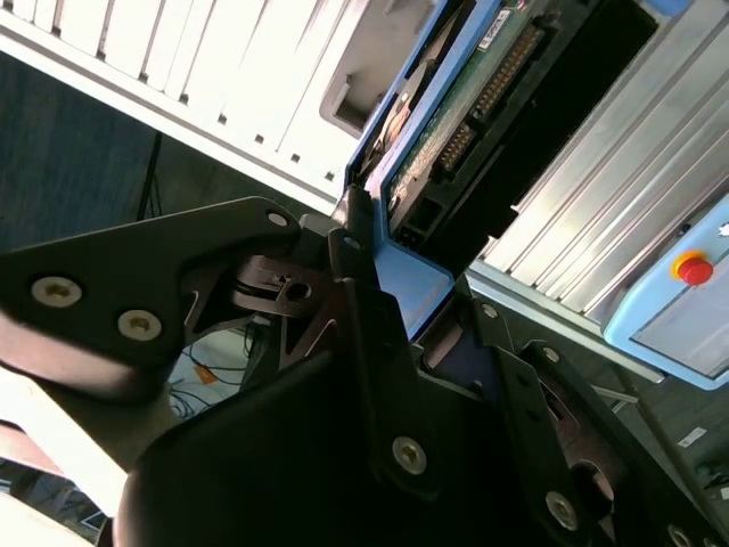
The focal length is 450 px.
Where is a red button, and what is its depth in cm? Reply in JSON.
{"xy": [695, 270], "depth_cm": 45.6}
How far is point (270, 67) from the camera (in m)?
0.418
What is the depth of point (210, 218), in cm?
10.1
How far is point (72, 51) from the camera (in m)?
0.411
